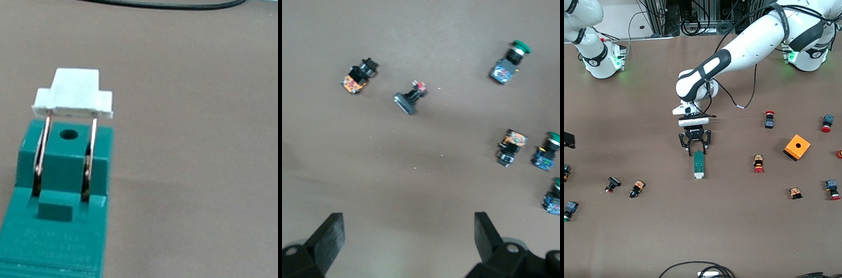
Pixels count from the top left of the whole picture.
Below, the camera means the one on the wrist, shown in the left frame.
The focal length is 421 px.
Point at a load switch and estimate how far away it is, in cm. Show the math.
Location: (52, 255)
Edges: (4, 217), (106, 228)
Apparent size = sqrt((106 - 4)**2 + (228 - 217)**2) = 103 px
Real size ~ 4.3 cm
Depth = focal length * real size / apparent size = 421 * 4.3 / 103 = 17.6 cm
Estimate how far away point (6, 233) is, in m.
0.17
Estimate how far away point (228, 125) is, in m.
0.30
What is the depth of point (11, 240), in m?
0.17
